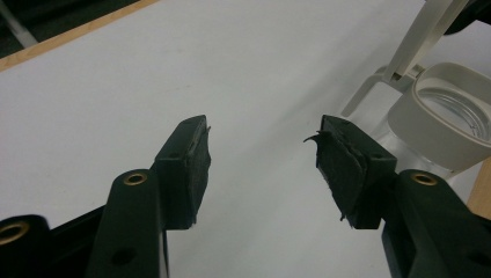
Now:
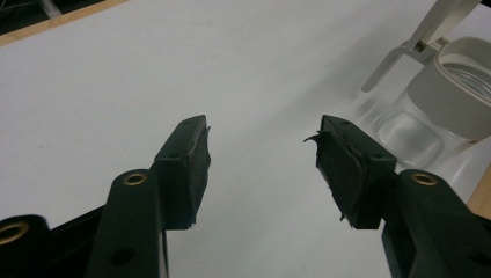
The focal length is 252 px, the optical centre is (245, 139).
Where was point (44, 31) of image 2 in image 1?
[0, 72]
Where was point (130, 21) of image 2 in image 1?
[96, 54]
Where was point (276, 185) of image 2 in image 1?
[259, 228]
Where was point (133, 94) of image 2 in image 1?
[101, 137]
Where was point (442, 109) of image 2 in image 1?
[425, 141]
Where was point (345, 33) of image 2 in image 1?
[322, 49]
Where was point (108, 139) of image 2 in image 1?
[74, 192]
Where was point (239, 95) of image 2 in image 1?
[215, 128]
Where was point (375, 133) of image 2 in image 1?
hidden
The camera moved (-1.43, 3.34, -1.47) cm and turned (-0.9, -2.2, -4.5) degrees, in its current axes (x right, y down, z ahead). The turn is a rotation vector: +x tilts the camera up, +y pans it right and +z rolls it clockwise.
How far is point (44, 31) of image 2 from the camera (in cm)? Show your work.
Same point in image 1: (0, 72)
Lens distortion: small
With the camera's turn undone = (0, 72) rotated by (0.9, 2.2, 4.5) degrees = (23, 52)
Parallax in x = 23 - 44 = -21 px
Pixels from centre = 23 - 245 = -222 px
Depth = (focal length * move right - pixels from centre * move ahead) / parallax = (252 * (-1.43) - (-222) * (-1.47)) / (-21) = (-360.36 - 326.34) / (-21) = -686.7 / (-21) = 32.7 cm
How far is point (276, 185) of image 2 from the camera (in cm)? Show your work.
Same point in image 1: (259, 228)
Lens distortion: small
With the camera's turn undone = (259, 228) rotated by (0.9, 2.2, 4.5) degrees = (262, 225)
Parallax in y = 225 - 185 = 40 px
Pixels from centre = 225 - 139 = 86 px
Depth = (focal length * move down - pixels from centre * move ahead) / parallax = (252 * 3.34 - 86 * (-1.47)) / 40 = (841.68 - (-126.42)) / 40 = 968.1 / 40 = 24.2 cm
